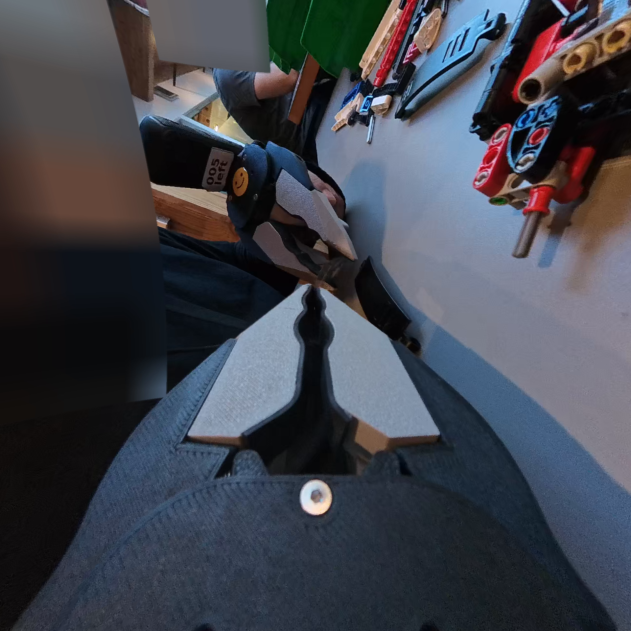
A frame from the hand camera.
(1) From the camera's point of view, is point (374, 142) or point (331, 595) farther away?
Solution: Probably point (374, 142).
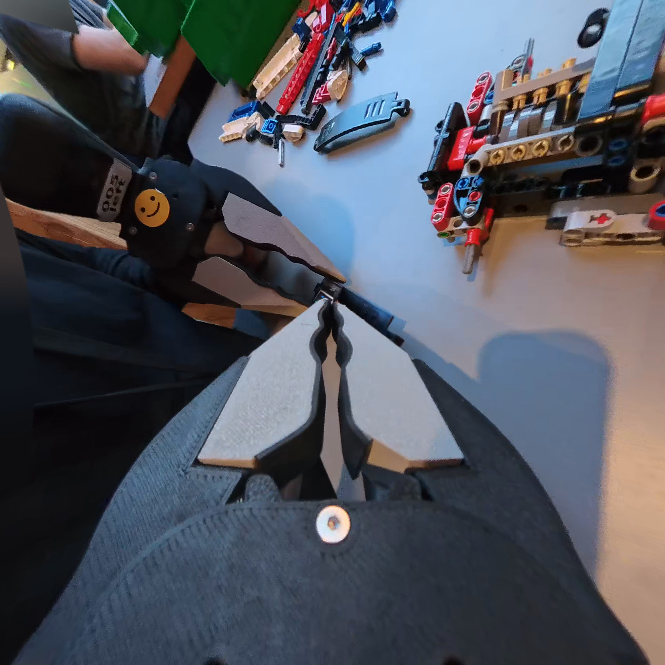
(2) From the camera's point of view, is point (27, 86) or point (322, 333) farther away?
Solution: Probably point (27, 86).
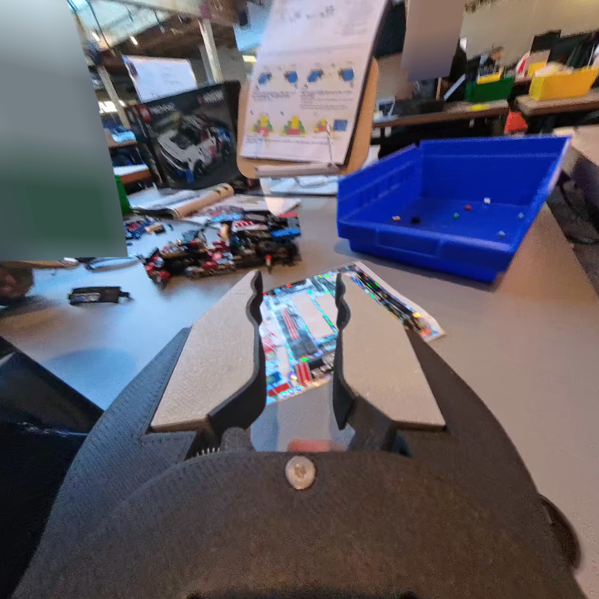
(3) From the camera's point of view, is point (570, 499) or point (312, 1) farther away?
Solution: Probably point (312, 1).
